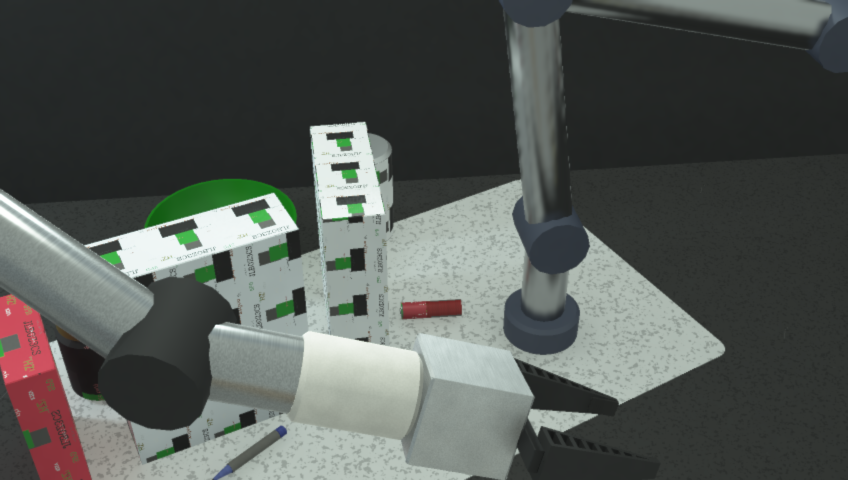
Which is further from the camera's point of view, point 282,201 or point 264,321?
point 282,201

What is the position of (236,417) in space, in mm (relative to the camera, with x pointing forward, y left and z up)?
(920, 176, -167)

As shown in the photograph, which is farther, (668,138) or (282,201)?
(668,138)

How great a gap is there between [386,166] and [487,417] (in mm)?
578

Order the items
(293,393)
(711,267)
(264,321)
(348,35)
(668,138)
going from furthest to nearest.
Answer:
1. (668,138)
2. (348,35)
3. (711,267)
4. (264,321)
5. (293,393)

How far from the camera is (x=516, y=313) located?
1.01m

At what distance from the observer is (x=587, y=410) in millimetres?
632

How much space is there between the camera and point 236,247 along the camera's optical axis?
2.653 feet

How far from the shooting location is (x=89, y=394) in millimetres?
948

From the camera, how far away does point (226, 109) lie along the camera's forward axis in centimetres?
144.0

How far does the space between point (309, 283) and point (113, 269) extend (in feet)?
1.85

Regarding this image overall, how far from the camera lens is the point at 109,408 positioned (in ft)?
3.12

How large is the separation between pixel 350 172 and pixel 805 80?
92.2cm

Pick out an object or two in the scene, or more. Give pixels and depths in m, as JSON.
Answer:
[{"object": "box", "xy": [351, 233], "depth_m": 0.856}]

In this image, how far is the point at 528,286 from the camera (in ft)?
3.22

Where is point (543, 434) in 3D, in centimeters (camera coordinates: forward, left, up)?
(54.5, -6.6, -10.8)

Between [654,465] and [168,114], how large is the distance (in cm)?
105.3

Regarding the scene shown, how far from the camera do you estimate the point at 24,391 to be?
767 millimetres
